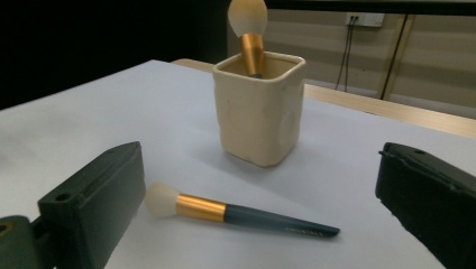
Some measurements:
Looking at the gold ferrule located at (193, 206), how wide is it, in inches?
0.7 in
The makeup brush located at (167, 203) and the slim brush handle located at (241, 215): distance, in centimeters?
6.8 cm
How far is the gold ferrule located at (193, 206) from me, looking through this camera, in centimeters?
22.3 cm
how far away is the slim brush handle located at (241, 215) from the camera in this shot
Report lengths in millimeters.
215 mm
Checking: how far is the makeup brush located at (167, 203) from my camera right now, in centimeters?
22.2 cm
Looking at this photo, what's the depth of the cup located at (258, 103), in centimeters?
23.0 cm
